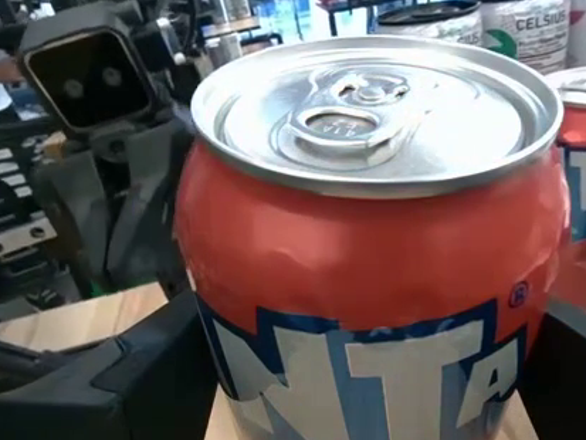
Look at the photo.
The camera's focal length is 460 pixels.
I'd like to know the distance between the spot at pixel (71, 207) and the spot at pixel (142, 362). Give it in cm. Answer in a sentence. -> The distance of the spot at pixel (71, 207) from the spot at pixel (142, 362) is about 14.9 cm.
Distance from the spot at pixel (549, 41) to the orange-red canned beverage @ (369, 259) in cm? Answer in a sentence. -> Taking depth into account, the orange-red canned beverage @ (369, 259) and the spot at pixel (549, 41) are 24.2 cm apart.
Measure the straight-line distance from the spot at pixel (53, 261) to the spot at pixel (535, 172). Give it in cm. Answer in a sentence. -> The estimated distance from the spot at pixel (535, 172) to the spot at pixel (53, 261) is 23.8 cm.
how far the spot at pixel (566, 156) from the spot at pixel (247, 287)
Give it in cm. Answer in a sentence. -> The spot at pixel (247, 287) lies at a distance from the spot at pixel (566, 156) of about 18.0 cm.
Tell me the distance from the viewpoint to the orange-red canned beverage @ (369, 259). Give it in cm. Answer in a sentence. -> Looking through the camera, the orange-red canned beverage @ (369, 259) is about 5.8 cm away.
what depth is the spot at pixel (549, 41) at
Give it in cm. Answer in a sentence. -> Seen from the camera, the spot at pixel (549, 41) lies at a depth of 23.6 cm.
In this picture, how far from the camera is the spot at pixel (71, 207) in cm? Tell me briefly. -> The spot at pixel (71, 207) sits 19.8 cm from the camera.
